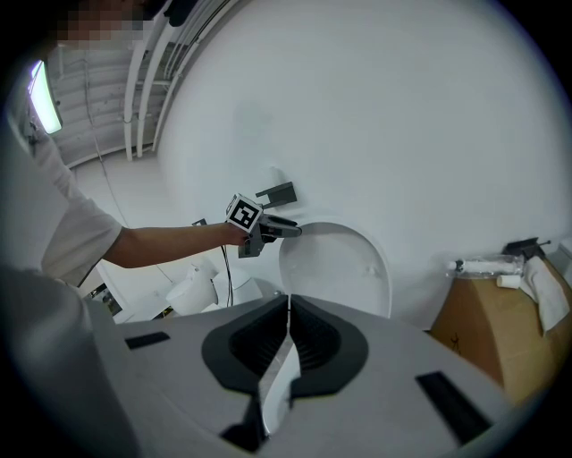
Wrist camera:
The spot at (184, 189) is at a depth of 129 cm.
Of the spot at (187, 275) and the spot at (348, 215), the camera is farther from the spot at (187, 275).
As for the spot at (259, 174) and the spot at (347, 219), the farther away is the spot at (259, 174).
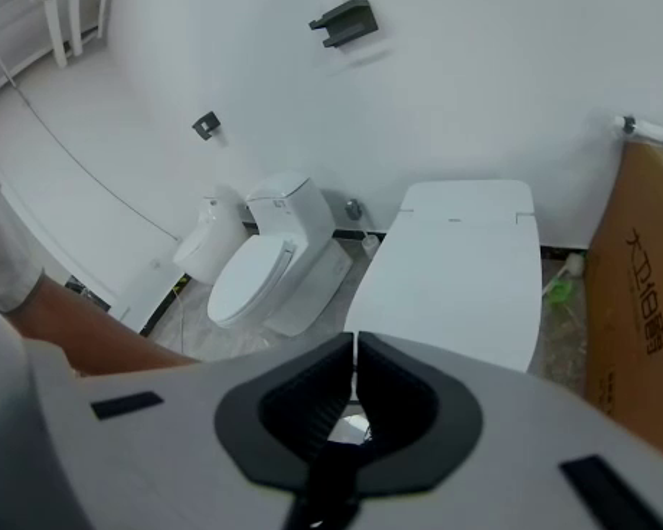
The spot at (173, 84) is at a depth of 102 cm.
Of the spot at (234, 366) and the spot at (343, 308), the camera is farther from the spot at (343, 308).
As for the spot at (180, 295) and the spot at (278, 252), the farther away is the spot at (180, 295).
